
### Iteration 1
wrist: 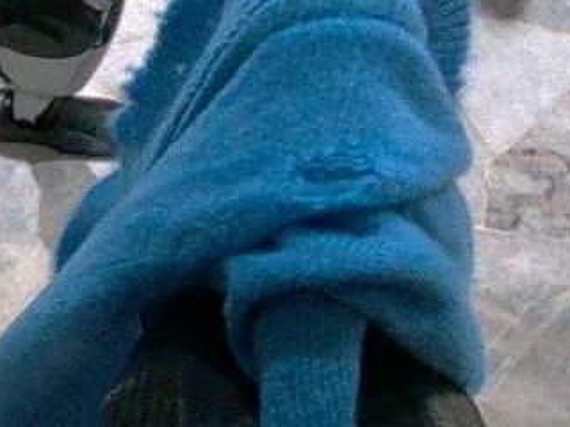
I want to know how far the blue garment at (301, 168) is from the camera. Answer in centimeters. From the viewpoint of this photo, the blue garment at (301, 168) is 6.4 centimeters away.

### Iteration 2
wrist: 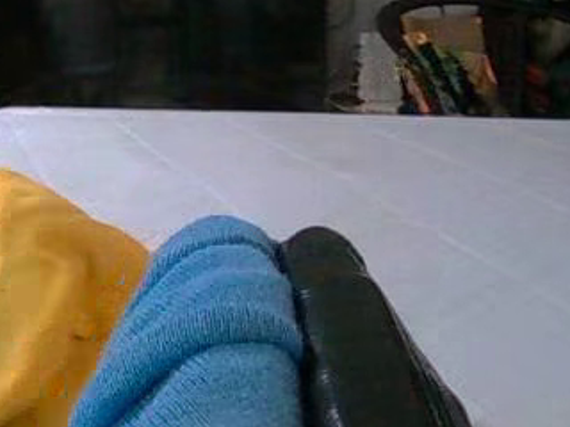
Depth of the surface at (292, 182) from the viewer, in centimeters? The distance from the camera to the surface at (292, 182) is 60.5 centimeters.
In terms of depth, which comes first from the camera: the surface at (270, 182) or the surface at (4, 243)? Looking at the surface at (270, 182) and the surface at (4, 243), what sits nearer the lens is the surface at (4, 243).
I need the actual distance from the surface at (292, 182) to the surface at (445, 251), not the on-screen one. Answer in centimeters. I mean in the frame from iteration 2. The surface at (445, 251) lies at a distance from the surface at (292, 182) of about 17.1 centimeters.
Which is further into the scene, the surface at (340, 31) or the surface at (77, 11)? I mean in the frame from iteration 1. Seen from the camera, of the surface at (340, 31) and the surface at (77, 11) the further one is the surface at (77, 11).
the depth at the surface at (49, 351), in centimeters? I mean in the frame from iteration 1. The scene depth at the surface at (49, 351) is 8.2 centimeters.
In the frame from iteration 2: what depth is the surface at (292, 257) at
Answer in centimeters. The estimated depth of the surface at (292, 257) from the camera is 9.8 centimeters.
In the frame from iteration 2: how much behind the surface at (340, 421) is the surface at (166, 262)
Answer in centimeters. The distance from the camera to the surface at (166, 262) exceeds that to the surface at (340, 421) by 2.3 centimeters.
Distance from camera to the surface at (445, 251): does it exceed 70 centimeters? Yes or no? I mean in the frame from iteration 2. No.
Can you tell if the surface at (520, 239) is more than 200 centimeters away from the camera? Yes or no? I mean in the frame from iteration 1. No.
